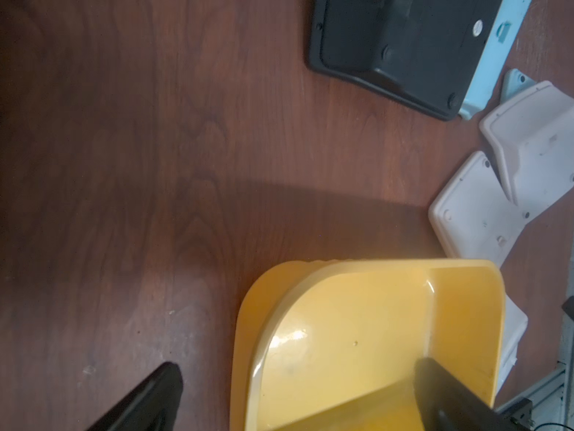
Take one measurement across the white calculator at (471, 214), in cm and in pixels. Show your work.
True size ≈ 11.7 cm
Edge pixels: (449, 180), (503, 262)
Apparent size = √((503 - 449)² + (262 - 180)²) = 98 px
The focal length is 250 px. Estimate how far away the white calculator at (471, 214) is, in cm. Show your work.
Depth = focal length · true size / apparent size = 250 · 11.7 / 98 = 29.8 cm
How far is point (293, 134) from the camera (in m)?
0.179
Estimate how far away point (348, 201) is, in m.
0.209
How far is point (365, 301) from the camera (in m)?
0.215
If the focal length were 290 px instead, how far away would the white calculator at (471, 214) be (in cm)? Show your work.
Depth = focal length · true size / apparent size = 290 · 11.7 / 98 = 34.6 cm
